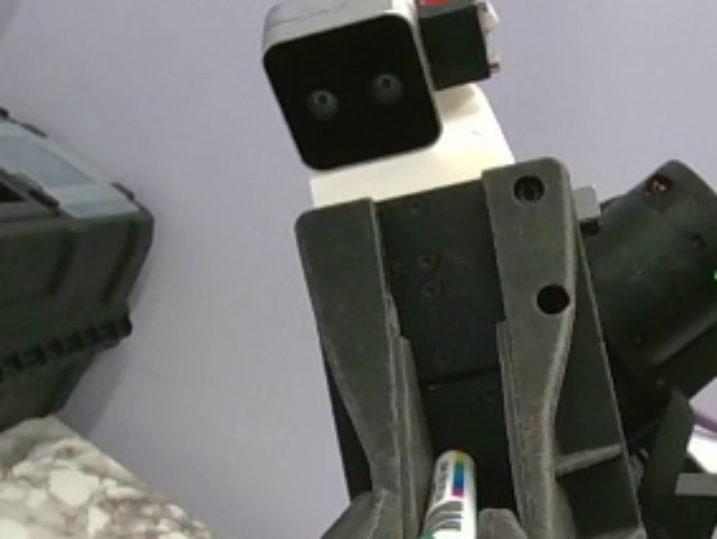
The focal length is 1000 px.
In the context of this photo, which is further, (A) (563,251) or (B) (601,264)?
(B) (601,264)

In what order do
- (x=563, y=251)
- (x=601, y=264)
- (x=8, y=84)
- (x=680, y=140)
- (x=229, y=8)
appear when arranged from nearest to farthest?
(x=563, y=251), (x=601, y=264), (x=680, y=140), (x=229, y=8), (x=8, y=84)

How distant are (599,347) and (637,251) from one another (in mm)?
109

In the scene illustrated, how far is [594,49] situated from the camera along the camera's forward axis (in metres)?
0.78

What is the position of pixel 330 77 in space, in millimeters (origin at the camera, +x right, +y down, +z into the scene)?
(-7, -50, 276)

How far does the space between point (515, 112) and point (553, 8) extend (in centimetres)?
8.3

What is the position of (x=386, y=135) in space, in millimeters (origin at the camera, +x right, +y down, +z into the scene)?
(8, -37, 285)

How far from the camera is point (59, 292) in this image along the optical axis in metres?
0.78

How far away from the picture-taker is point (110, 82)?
2.996 ft

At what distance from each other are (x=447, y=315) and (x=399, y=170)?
0.168 ft

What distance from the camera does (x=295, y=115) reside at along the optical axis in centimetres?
28.2

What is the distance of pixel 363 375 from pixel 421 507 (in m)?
0.04

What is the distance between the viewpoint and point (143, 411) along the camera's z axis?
0.94 metres

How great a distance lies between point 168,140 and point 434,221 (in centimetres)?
67.0

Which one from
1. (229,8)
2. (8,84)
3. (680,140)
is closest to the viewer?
(680,140)

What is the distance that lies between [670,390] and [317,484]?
576 mm

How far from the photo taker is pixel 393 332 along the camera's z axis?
0.775 ft

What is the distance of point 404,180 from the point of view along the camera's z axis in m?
0.29

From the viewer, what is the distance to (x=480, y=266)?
0.850 ft

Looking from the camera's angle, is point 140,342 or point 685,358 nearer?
point 685,358

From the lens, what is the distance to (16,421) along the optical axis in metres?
0.87

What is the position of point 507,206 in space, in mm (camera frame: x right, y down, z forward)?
(37, -15, 247)
